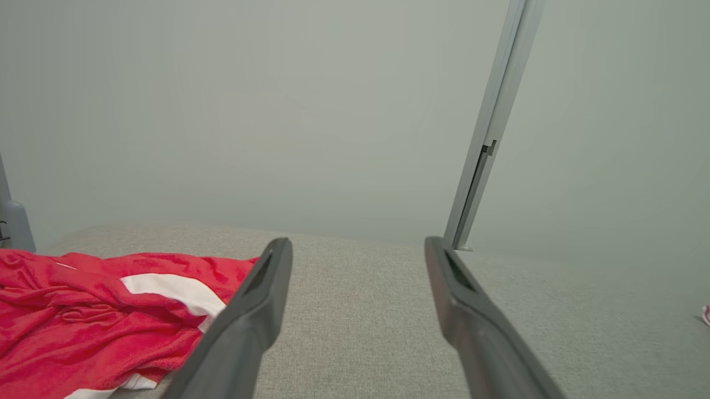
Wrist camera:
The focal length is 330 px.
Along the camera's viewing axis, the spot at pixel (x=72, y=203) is 72 centimetres out.
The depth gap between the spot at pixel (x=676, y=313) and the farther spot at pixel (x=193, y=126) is 28 centimetres.
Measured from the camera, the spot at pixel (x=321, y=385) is 23 centimetres away.
